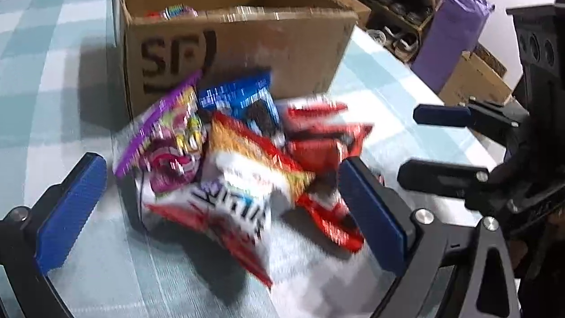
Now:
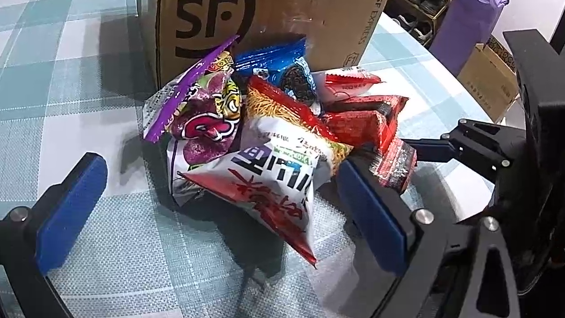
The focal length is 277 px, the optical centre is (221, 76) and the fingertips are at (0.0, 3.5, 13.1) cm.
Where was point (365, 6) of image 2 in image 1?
[332, 35]
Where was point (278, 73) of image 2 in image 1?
[240, 108]
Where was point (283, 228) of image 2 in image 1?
[240, 254]
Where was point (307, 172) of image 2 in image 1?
[259, 205]
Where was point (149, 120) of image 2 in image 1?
[118, 155]
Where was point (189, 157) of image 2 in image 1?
[156, 187]
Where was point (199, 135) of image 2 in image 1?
[163, 168]
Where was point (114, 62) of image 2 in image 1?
[92, 92]
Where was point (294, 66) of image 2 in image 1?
[257, 100]
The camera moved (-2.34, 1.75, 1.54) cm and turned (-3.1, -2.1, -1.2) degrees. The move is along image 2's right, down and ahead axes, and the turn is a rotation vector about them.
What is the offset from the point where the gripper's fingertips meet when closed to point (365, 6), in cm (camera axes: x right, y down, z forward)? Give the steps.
Match in image 1: (332, 35)
Lens distortion: too large to triangulate
Estimated depth ≈ 25.1 cm
Right of the camera ≈ 14.9 cm
Down from the camera ≈ -7.2 cm
Offset = (right, down, depth) − fingertips = (14.9, -7.2, 25.1) − (0.0, 3.5, 13.1) = (14.9, -10.7, 12.0) cm
Between the fingers? no
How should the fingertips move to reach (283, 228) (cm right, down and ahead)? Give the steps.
Match in image 1: (240, 254)
Lens distortion: too large to triangulate
Estimated depth ≈ 14.7 cm
Right of the camera ≈ 3.8 cm
Down from the camera ≈ 9.3 cm
Offset = (right, down, depth) − fingertips = (3.8, 9.3, 14.7) − (0.0, 3.5, 13.1) = (3.8, 5.8, 1.6) cm
Between the fingers? no
